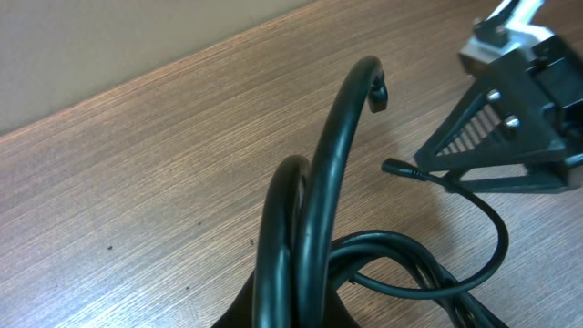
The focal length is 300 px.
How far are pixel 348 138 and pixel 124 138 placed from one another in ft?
1.137

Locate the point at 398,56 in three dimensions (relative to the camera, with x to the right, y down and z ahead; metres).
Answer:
(0.139, -0.142, 0.385)

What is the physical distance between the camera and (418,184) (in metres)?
0.314

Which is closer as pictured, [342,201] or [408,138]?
[342,201]

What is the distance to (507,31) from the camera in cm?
21.3

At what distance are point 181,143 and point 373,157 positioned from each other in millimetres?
220

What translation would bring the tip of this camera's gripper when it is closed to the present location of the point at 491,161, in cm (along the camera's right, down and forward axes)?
(12.1, -3.6, 8.1)

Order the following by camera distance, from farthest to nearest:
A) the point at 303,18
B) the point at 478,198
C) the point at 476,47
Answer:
the point at 303,18 → the point at 478,198 → the point at 476,47

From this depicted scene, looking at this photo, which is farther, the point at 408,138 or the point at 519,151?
the point at 408,138

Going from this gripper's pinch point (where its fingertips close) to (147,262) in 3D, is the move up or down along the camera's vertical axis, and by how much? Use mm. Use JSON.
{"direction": "down", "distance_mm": 63}

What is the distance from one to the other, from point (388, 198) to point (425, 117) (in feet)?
0.374

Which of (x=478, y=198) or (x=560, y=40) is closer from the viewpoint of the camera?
(x=560, y=40)

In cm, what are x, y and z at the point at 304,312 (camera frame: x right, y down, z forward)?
(0.3, 3.1, 6.2)

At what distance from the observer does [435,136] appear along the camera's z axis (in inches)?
8.20

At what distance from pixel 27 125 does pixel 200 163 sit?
9.00 inches

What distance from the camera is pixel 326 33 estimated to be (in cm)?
40.4

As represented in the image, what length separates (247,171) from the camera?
0.325 metres

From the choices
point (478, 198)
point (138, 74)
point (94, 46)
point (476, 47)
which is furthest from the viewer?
point (138, 74)

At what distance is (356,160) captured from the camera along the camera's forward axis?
32.7cm

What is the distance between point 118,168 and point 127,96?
0.328 feet

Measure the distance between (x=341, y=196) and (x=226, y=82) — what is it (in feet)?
0.668

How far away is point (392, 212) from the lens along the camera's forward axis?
11.92 inches

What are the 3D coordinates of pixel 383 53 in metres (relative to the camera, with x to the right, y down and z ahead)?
(0.121, -0.147, 0.387)

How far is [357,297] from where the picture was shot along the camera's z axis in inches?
10.71

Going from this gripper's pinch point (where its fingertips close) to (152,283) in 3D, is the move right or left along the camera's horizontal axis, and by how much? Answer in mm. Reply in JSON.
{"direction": "left", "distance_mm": 133}

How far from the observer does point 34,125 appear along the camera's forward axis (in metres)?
0.358

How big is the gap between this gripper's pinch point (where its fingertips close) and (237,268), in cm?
20.8
